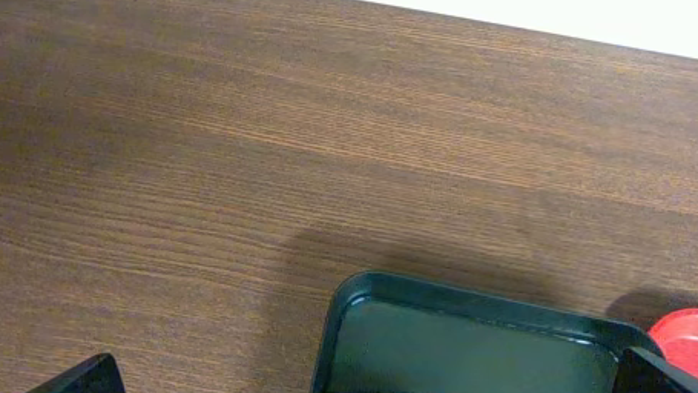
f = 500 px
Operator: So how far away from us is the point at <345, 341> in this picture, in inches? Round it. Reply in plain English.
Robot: The estimated depth of the point at <345, 341> from the camera is 12 inches.
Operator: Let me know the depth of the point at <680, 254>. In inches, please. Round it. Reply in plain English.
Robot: The range from the camera to the point at <680, 254> is 13 inches.
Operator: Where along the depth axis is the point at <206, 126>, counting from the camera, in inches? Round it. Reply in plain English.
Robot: The z-distance from the camera to the point at <206, 126> is 14 inches.
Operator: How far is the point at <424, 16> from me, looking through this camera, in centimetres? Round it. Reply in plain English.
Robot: The estimated depth of the point at <424, 16> from the camera is 41 centimetres.
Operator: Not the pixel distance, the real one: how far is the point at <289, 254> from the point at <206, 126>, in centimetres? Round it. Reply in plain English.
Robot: distance from the point at <289, 254> to the point at <206, 126> is roughly 11 centimetres
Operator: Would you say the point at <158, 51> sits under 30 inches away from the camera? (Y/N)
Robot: Y
